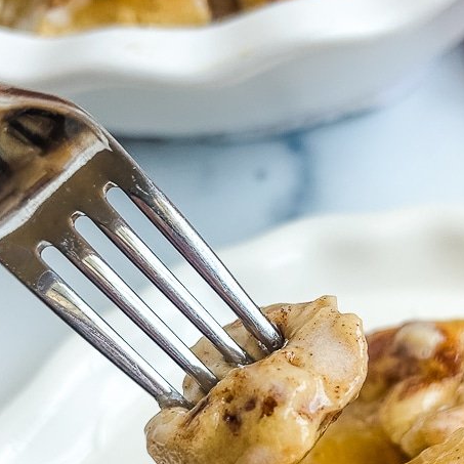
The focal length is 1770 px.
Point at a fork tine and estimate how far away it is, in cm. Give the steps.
Position in the image: (164, 280)
Endpoints: (94, 205), (243, 363)
Apparent size = √((243 − 94)² + (363 − 205)²) = 217 px
Actual size ≈ 3.1 cm
Distance from the camera = focal length × actual size ÷ apparent size = 1770 × 3.1 ÷ 217 = 25.3 cm
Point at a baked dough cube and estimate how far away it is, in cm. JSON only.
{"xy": [260, 406], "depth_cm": 23.8}
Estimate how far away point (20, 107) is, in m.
0.246
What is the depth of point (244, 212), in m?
0.351
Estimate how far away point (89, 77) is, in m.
0.310
